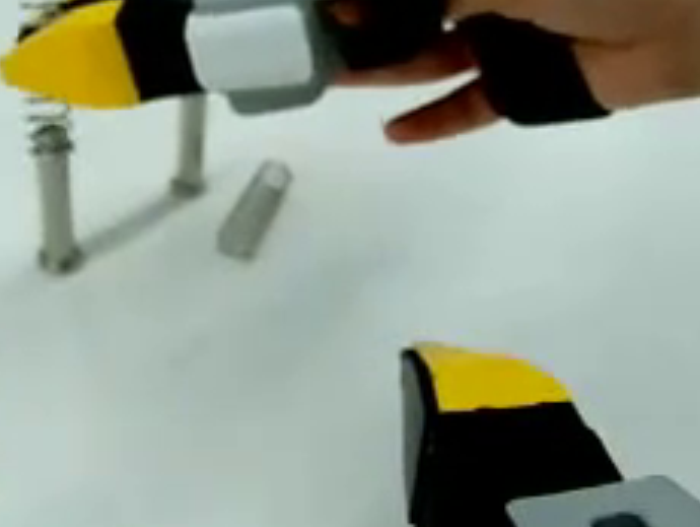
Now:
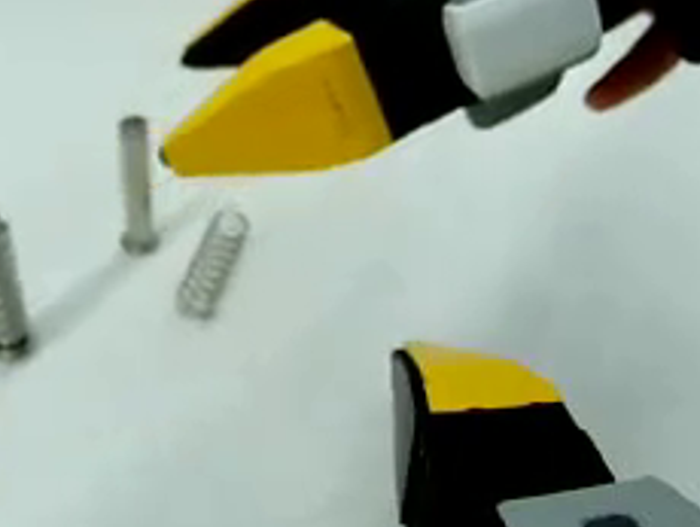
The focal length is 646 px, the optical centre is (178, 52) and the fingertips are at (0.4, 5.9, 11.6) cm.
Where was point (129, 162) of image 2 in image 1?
[187, 111]
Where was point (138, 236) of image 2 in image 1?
[187, 179]
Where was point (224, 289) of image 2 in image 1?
[265, 234]
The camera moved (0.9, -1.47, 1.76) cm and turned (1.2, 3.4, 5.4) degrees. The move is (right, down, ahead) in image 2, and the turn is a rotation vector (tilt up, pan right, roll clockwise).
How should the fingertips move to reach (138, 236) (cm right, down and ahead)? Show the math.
In image 1: (187, 179)
Lens distortion: too large to triangulate
Estimated depth ≈ 25.1 cm
Right of the camera ≈ -1.6 cm
Down from the camera ≈ 7.3 cm
From the fingertips = (right, down, depth) − fingertips = (-1.6, 7.3, 25.1) − (0.4, 5.9, 11.6) = (-2.0, 1.4, 13.5) cm
If I closed now, would that point be between the fingertips? no
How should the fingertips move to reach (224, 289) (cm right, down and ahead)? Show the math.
In image 1: (265, 234)
Lens distortion: too large to triangulate
Estimated depth ≈ 23.1 cm
Right of the camera ≈ 1.7 cm
Down from the camera ≈ 8.9 cm
From the fingertips = (right, down, depth) − fingertips = (1.7, 8.9, 23.1) − (0.4, 5.9, 11.6) = (1.3, 3.0, 11.5) cm
If I closed now, would that point be between the fingertips? no
